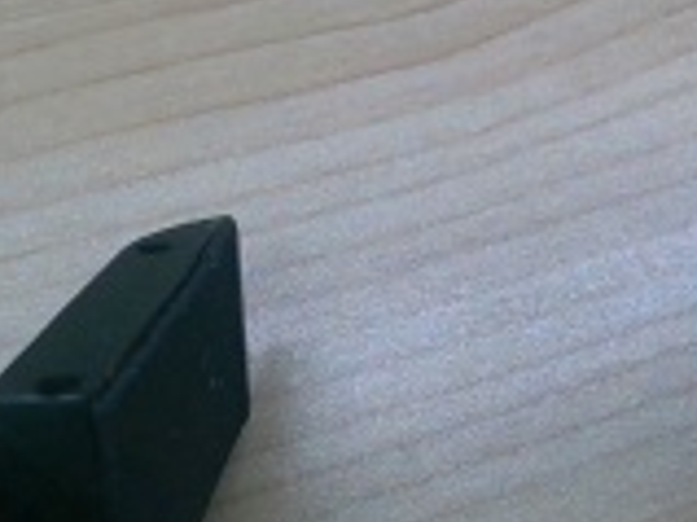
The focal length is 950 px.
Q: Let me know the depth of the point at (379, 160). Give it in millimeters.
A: In camera coordinates, the point at (379, 160) has a depth of 125 millimeters.
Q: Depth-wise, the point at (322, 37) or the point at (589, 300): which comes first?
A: Looking at the point at (322, 37) and the point at (589, 300), the camera sits closer to the point at (589, 300).
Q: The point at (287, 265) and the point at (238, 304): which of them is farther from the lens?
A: In terms of distance to the camera, between the point at (287, 265) and the point at (238, 304) the larger belongs to the point at (287, 265).
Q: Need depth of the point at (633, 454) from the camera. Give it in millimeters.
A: The point at (633, 454) sits 104 millimeters from the camera.
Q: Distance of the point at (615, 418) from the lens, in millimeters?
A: The distance between the camera and the point at (615, 418) comes out to 106 millimeters.
